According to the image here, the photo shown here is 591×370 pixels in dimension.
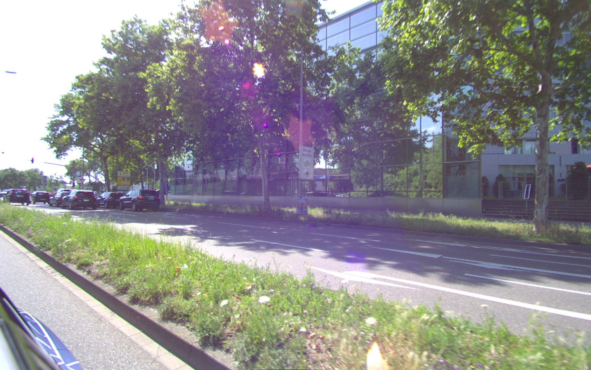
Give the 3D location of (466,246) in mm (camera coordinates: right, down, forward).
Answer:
(5318, 1849, 9304)

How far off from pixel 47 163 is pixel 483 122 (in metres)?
53.3

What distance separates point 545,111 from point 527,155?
31.8 metres

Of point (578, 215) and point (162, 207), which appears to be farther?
point (162, 207)

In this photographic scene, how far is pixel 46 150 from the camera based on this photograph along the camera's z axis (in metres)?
38.2

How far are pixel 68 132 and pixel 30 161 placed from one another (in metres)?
10.8

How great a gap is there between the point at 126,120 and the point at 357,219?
20.5 m

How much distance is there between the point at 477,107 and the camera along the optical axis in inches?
487

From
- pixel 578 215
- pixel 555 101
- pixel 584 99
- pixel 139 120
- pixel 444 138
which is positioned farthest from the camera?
pixel 139 120

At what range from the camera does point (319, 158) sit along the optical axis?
21.0 metres

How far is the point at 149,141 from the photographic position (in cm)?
3205

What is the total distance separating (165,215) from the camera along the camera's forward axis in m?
22.2

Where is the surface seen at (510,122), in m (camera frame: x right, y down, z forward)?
(9.29, -2.53, 12.98)

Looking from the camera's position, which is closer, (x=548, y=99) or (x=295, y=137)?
(x=548, y=99)

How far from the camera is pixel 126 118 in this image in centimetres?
2540

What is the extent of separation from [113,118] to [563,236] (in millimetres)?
30013

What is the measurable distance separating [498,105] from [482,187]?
7913 mm

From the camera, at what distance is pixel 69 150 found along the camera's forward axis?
3795cm

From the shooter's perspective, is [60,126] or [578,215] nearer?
[578,215]

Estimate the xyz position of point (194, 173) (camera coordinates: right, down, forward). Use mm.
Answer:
(-16815, -1795, 53855)

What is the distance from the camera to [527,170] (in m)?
37.2

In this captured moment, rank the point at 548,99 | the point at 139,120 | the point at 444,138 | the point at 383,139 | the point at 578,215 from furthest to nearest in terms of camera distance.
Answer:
the point at 383,139 → the point at 139,120 → the point at 444,138 → the point at 578,215 → the point at 548,99

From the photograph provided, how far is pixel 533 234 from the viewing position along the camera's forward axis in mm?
10840
